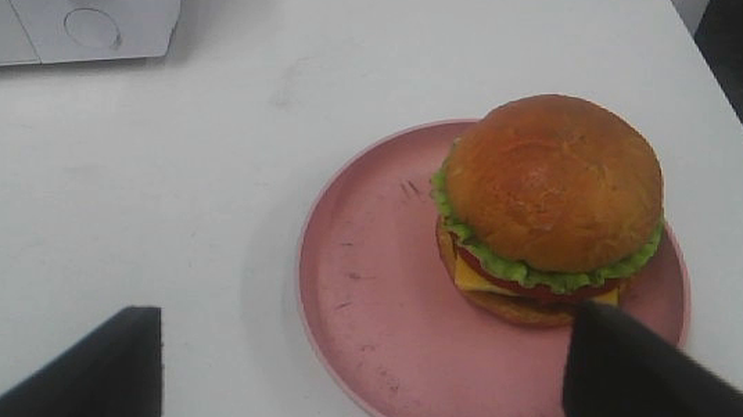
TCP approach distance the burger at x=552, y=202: 7.5 in
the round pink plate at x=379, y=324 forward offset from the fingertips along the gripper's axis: 8.7 in
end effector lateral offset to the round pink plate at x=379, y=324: right: 0.5 in
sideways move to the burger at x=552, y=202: right: 3.6 in
